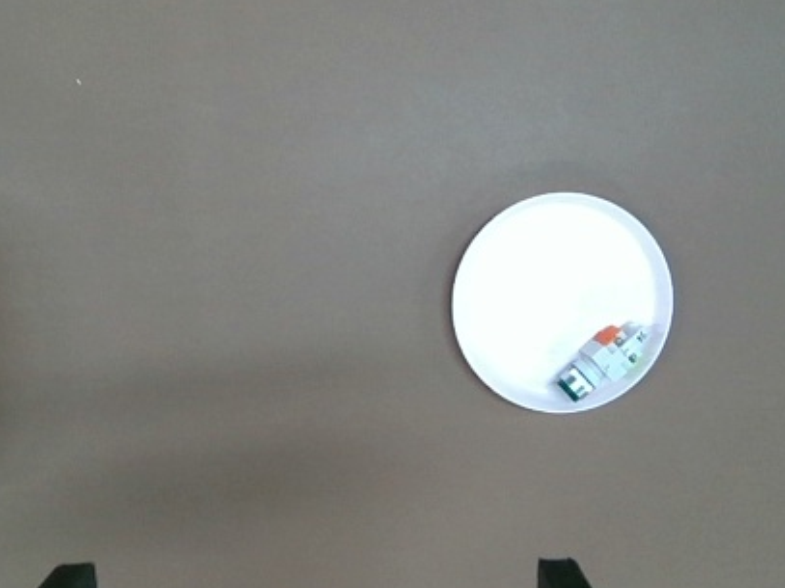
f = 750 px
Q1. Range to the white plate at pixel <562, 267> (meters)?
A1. 0.630 metres.

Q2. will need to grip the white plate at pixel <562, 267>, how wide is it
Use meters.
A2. 0.185 metres.

